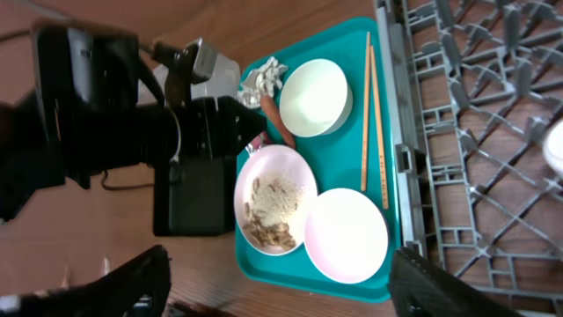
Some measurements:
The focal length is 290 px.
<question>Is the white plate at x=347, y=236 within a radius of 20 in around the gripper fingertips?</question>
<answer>yep</answer>
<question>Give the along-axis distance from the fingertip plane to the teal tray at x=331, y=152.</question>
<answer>about 34.1 cm</answer>
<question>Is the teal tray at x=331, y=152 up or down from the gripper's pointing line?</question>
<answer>down</answer>
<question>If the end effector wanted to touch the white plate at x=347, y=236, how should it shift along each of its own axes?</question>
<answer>right by 9.4 cm, then down by 19.7 cm, then forward by 24.8 cm</answer>
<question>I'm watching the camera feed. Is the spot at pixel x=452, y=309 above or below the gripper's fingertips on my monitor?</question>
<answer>below</answer>
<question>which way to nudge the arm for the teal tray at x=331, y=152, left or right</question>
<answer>right</answer>
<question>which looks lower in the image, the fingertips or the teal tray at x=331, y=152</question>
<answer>the fingertips</answer>
